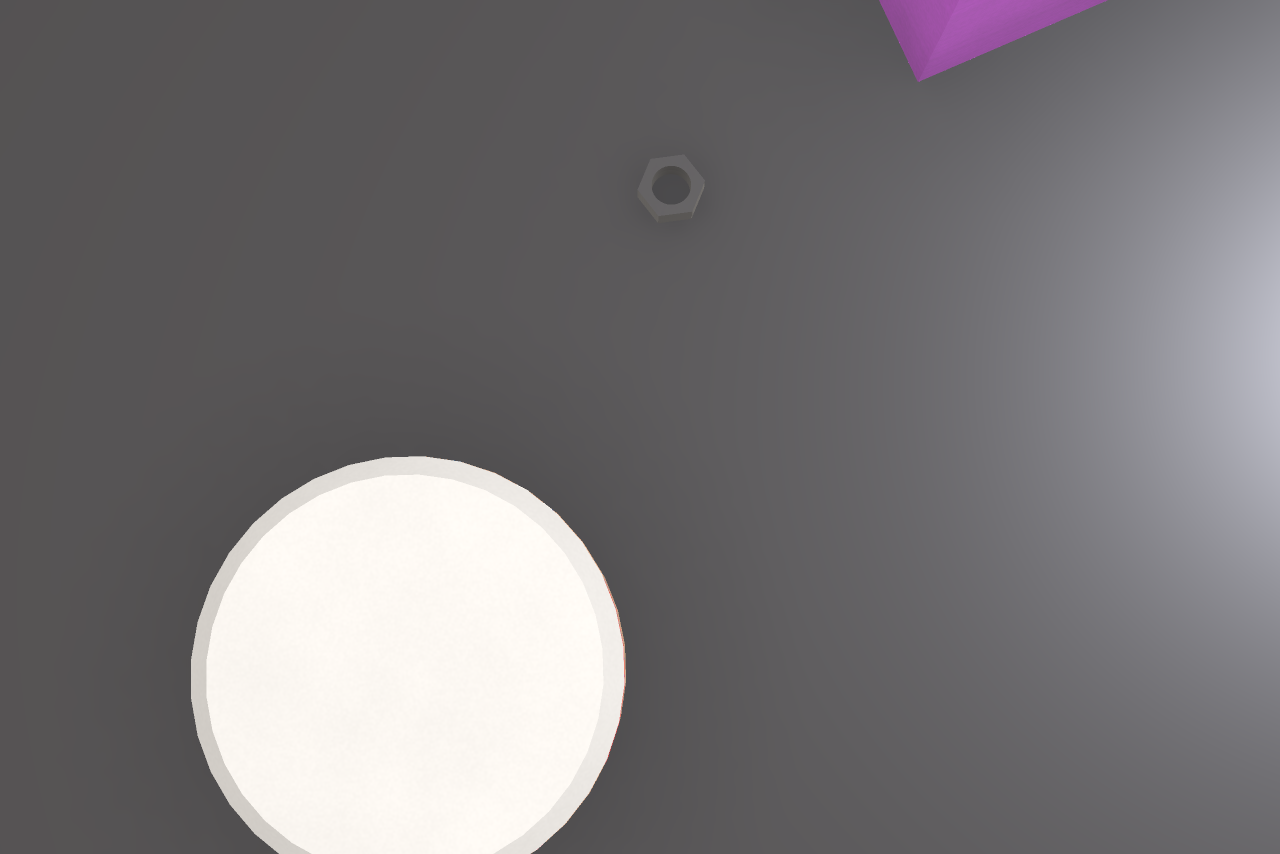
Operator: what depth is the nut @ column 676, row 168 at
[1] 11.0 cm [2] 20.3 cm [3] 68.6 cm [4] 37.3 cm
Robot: 4
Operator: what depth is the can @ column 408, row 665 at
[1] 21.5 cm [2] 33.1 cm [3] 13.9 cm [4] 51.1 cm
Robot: 2
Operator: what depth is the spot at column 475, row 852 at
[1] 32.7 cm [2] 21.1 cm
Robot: 1
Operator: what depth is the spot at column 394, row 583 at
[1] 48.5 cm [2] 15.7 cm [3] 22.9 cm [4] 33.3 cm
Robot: 4
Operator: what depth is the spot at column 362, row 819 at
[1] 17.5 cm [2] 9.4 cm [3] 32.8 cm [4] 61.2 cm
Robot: 3
